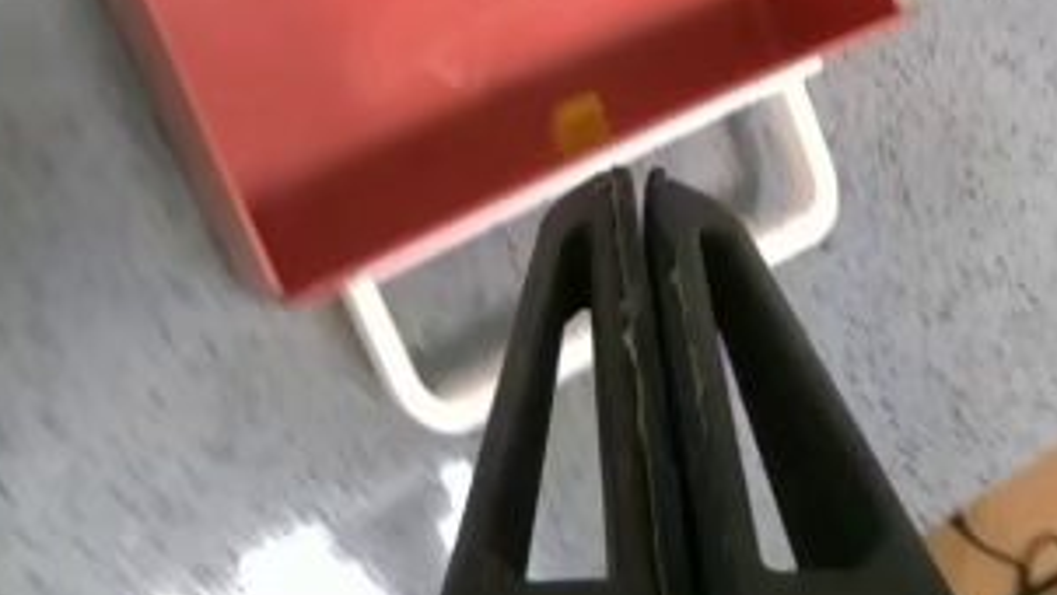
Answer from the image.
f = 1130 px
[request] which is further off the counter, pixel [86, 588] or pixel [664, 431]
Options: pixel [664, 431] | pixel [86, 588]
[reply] pixel [664, 431]
